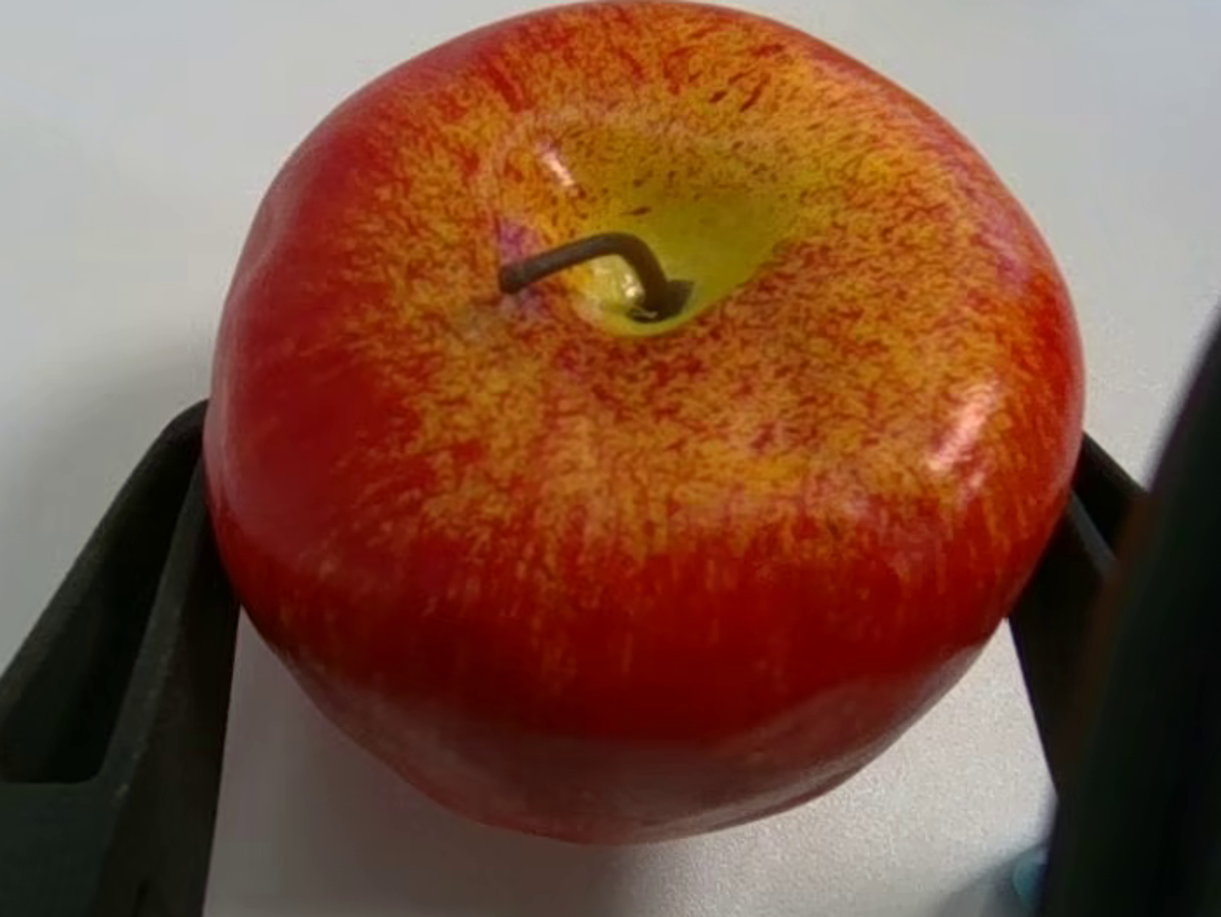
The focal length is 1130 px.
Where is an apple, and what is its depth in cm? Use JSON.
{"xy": [635, 411], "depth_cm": 7.6}
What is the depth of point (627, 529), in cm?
7.2
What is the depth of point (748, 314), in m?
0.081
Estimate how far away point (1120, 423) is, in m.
0.189
